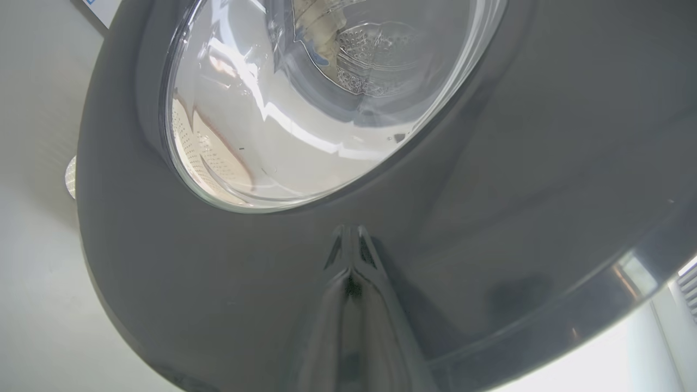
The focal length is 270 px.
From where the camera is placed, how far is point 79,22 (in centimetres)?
42.3

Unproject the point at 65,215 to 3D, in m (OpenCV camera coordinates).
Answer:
(-0.440, 0.038, 0.393)

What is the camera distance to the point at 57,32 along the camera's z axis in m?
0.396

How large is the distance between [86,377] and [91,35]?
1.883 feet

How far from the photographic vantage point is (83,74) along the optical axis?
0.426 m

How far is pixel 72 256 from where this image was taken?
39.6 centimetres

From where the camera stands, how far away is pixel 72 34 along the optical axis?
1.354ft

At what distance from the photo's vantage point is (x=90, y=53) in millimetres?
436

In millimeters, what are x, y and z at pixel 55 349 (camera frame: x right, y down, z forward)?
(-432, 235, 363)

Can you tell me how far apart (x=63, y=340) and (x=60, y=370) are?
4.4cm

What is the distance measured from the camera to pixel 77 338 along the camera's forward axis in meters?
0.387

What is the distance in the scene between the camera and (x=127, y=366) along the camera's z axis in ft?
1.457

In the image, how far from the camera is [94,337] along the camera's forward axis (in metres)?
0.407

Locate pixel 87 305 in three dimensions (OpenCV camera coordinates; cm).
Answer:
(-41.7, 18.4, 40.6)
